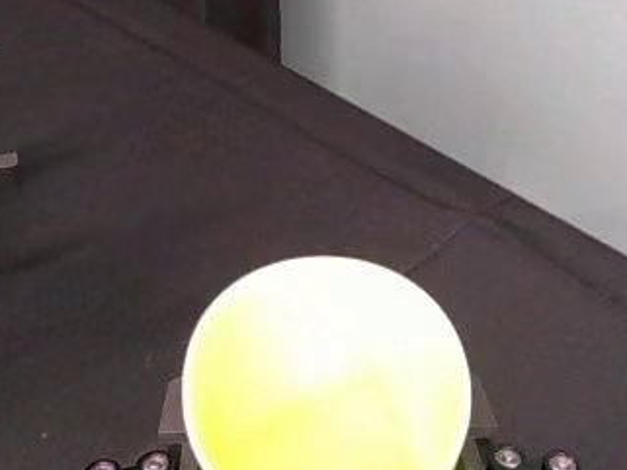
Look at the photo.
### Is it pixel [362, 254] or pixel [90, 443] that's closer to the camera?
[A] pixel [362, 254]
[B] pixel [90, 443]
B

### between pixel [272, 350] and pixel [333, 71] which is further from camera
[A] pixel [272, 350]
[B] pixel [333, 71]
B

### Which is closest to the camera between pixel [389, 307] and pixel [67, 402]?
[A] pixel [67, 402]
[B] pixel [389, 307]
B

### Report the depth value at pixel [319, 209].
[A] 1006 millimetres
[B] 480 millimetres
B

